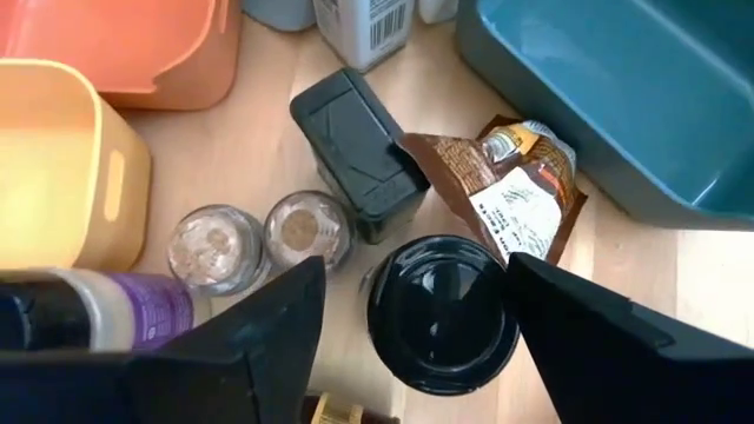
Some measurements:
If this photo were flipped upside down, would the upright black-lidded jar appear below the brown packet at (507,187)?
no
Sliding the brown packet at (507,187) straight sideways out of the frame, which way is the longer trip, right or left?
left
